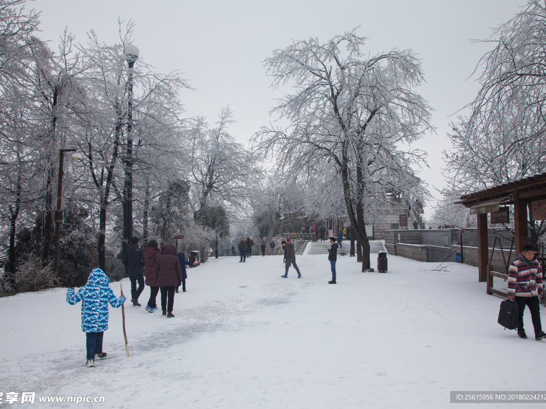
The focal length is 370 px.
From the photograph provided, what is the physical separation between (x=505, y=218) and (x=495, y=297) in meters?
2.73

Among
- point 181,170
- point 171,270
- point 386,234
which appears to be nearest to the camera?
point 171,270

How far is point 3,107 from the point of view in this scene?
10.1 m

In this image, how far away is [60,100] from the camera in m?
13.3

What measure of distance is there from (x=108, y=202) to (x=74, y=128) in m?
4.10

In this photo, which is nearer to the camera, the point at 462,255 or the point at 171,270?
the point at 171,270

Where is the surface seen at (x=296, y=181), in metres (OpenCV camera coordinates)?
(1.08, -1.02, 16.47)

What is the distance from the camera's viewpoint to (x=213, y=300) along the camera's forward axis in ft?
32.6

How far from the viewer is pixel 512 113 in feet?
34.5

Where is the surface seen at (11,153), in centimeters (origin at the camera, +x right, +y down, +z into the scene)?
(-875, -172, 1266)

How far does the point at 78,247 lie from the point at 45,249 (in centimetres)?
281

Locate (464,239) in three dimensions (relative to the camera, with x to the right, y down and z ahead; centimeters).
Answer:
(1144, 211, 2167)

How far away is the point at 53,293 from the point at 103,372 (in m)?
7.92

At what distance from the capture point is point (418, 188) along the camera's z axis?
16629 mm

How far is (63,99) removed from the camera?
13.2 metres

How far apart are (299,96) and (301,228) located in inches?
1149

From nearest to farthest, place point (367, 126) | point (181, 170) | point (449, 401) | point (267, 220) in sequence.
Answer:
point (449, 401) → point (367, 126) → point (181, 170) → point (267, 220)

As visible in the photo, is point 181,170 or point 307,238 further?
point 307,238

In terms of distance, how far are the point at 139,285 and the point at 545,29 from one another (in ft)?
41.8

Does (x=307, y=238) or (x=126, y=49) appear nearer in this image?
(x=126, y=49)

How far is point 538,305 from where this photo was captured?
5.61m

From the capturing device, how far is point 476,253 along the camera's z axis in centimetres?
1735

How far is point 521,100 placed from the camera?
10054 millimetres
